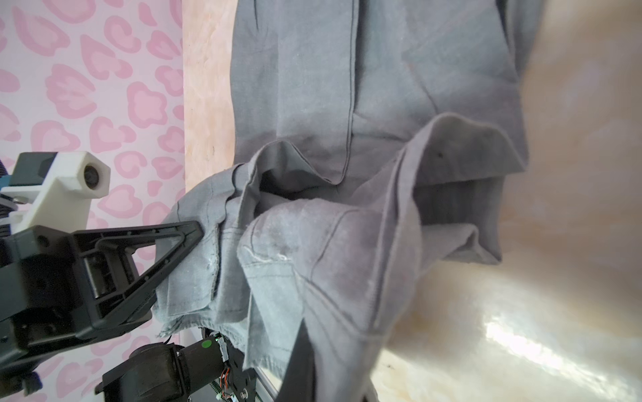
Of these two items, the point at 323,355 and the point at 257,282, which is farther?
the point at 257,282

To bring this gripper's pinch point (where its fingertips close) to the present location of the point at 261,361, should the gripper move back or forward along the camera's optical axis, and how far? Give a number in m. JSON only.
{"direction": "forward", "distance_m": 0.052}

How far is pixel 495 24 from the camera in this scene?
0.103 metres

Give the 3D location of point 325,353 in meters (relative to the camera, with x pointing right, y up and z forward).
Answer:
(0.002, -0.040, 0.064)

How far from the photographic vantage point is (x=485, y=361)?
5.05 inches

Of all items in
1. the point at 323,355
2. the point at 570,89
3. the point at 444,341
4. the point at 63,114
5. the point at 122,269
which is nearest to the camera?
the point at 323,355

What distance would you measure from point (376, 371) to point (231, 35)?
0.410m

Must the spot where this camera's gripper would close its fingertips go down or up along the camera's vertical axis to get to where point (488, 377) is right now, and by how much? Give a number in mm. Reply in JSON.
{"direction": "down", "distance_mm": 43}

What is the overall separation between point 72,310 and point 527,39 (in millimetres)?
290

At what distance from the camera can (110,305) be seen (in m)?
0.148

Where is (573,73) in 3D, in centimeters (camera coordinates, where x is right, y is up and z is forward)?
(11.0, 5.2, 9.7)

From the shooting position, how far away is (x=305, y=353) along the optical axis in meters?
0.070

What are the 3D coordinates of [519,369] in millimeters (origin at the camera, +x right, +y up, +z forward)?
(105, -82, 118)

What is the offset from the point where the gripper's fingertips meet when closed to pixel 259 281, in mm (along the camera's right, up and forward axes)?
(-28, 13, 18)

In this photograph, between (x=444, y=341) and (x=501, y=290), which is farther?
(x=444, y=341)

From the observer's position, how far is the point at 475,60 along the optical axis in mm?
110

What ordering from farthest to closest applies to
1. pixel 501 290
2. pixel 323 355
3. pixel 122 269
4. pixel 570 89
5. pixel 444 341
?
pixel 122 269
pixel 444 341
pixel 501 290
pixel 570 89
pixel 323 355

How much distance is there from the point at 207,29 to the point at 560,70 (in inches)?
17.85

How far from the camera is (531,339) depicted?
114 millimetres

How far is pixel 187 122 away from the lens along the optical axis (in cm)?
47.8

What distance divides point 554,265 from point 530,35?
0.102 metres

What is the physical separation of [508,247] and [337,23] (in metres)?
0.168

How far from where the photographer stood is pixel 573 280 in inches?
4.03

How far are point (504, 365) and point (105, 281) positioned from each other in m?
0.252

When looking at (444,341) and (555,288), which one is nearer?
(555,288)

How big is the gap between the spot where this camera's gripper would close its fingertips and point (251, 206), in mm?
96

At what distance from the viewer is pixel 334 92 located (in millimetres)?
169
